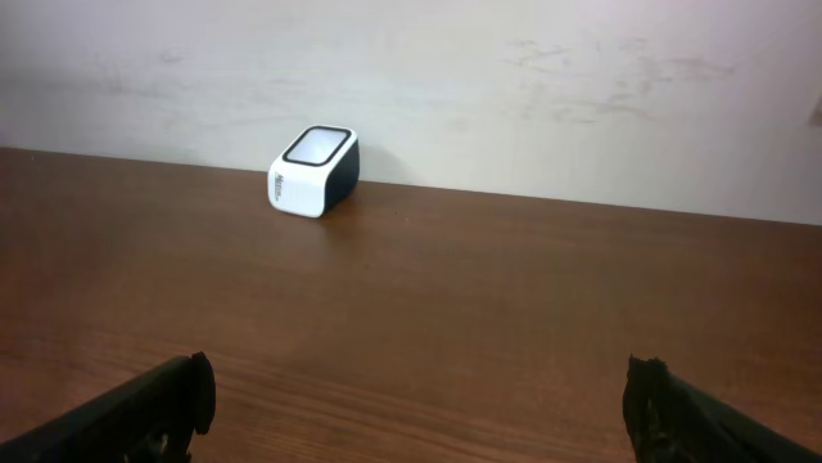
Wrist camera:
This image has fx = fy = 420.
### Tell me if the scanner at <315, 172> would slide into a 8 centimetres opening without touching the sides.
No.

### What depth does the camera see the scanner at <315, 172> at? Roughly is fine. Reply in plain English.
Close to 53 centimetres.

